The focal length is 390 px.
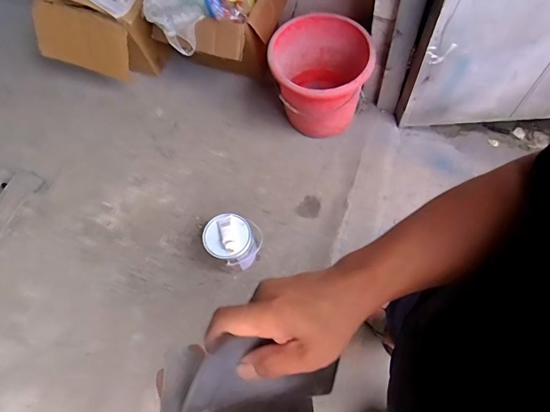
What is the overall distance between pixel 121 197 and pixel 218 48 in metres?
0.693

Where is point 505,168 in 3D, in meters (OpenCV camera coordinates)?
(0.213, -0.035, 0.349)

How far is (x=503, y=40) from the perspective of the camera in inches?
48.71

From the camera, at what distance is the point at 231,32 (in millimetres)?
1503

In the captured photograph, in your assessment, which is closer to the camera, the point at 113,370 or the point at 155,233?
the point at 113,370

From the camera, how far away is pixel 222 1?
1.507 m

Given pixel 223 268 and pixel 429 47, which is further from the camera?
pixel 223 268

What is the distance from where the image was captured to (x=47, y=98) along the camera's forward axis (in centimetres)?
187.7

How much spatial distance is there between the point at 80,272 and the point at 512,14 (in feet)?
5.557

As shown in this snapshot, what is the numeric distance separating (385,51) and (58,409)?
166.2cm

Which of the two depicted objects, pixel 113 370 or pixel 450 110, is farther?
pixel 450 110

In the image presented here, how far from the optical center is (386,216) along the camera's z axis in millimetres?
1505

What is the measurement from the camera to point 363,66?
1.610m

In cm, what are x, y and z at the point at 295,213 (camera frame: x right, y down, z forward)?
(8.2, 2.9, 152.8)

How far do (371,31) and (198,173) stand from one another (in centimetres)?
87.2

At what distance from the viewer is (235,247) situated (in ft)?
4.126

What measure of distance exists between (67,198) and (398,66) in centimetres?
139.9

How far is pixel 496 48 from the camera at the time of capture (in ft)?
4.144

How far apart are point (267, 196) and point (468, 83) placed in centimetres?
87.0

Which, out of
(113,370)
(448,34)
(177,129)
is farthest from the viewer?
(177,129)

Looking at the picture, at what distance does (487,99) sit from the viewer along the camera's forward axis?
1.513m

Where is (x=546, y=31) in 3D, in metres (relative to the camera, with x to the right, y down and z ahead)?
(0.880, -0.566, 1.213)

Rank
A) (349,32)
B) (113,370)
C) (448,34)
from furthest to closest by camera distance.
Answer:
(349,32) → (113,370) → (448,34)
